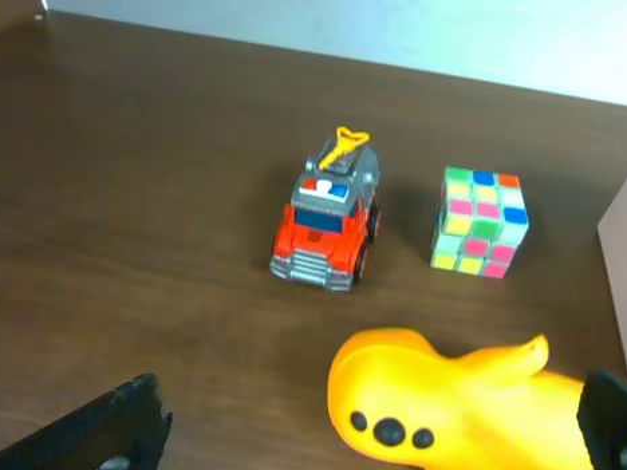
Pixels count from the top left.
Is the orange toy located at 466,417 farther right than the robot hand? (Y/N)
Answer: Y
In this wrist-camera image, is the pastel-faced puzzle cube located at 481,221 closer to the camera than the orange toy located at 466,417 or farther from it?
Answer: Farther
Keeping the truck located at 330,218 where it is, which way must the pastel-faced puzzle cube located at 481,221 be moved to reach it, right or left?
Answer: Left
